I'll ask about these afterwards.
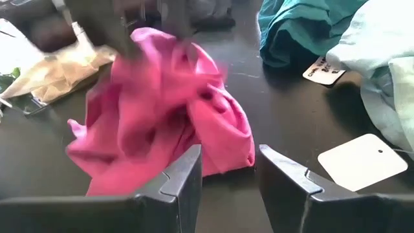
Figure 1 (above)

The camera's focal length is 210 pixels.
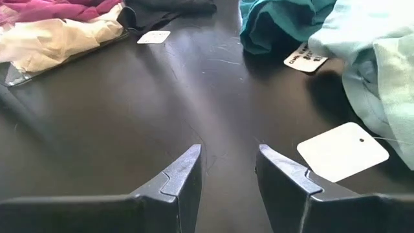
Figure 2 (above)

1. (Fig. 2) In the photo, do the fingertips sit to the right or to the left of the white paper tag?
left
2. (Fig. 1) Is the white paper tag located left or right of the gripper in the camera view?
right
